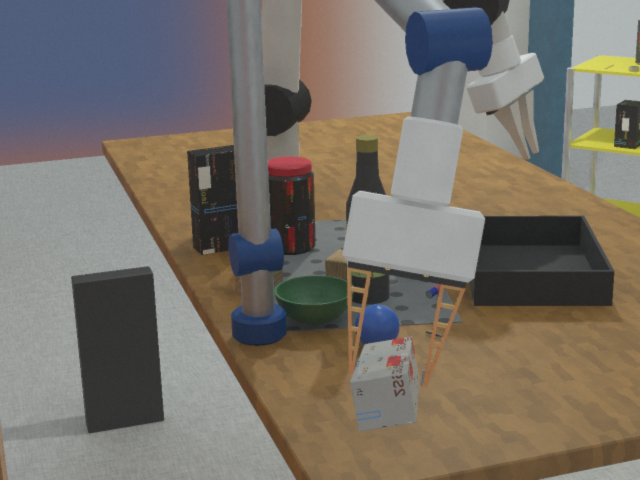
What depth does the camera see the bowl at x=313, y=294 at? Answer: 1.55 m
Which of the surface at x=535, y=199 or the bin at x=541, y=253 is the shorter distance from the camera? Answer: The bin at x=541, y=253
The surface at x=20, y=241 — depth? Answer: 4.74 m
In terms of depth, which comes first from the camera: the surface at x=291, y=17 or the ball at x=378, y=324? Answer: The ball at x=378, y=324
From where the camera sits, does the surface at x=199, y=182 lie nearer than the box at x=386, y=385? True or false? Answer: False
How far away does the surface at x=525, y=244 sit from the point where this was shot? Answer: 1.77 m
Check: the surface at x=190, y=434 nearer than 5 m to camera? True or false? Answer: True
